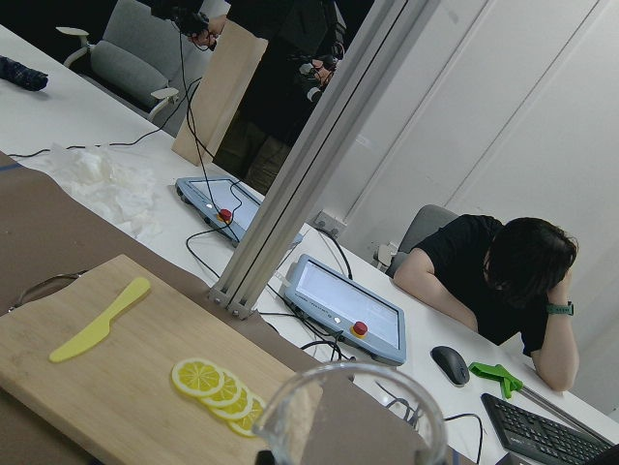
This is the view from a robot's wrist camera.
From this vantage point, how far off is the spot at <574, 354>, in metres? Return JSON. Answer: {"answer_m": 1.245}
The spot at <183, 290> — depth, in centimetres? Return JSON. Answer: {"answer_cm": 64.3}
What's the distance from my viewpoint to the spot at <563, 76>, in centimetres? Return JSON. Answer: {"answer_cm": 214.5}
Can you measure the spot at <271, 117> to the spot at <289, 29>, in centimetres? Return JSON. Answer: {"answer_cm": 47.0}
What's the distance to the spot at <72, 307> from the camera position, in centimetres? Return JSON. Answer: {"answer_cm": 50.5}
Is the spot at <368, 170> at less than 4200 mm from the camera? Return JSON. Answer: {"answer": true}
